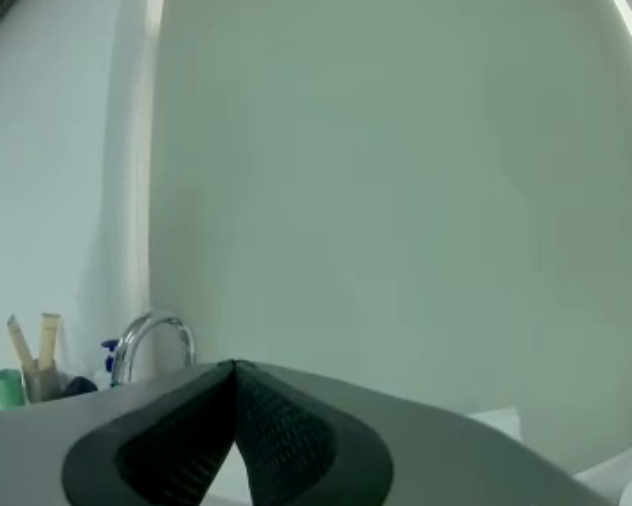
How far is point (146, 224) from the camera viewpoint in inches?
23.21

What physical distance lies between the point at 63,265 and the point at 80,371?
0.271 m

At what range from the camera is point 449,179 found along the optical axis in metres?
0.519

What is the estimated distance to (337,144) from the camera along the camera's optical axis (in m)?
0.544

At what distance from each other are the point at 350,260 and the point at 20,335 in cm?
74.3

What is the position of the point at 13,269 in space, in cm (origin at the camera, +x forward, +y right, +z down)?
(51.7, -92.8, 7.7)

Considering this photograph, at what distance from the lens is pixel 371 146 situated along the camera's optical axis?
53.5cm

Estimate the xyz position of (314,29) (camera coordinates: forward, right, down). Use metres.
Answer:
(0.540, 0.026, -0.527)

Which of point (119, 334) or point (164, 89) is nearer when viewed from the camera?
point (119, 334)

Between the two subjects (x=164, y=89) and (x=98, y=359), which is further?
(x=164, y=89)

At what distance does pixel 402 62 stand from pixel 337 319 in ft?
1.828

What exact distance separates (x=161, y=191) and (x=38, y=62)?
0.767 m

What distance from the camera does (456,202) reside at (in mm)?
519

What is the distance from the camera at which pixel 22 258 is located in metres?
0.505

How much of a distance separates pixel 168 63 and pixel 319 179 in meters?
0.569

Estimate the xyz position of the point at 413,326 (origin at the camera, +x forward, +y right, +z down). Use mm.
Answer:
(535, 191, 142)

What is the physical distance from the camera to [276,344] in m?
0.572

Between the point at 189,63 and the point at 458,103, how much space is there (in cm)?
66.7

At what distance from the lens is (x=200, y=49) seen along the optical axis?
57.7cm

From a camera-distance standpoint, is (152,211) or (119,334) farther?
(152,211)

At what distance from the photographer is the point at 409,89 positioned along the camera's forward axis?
1.709 feet
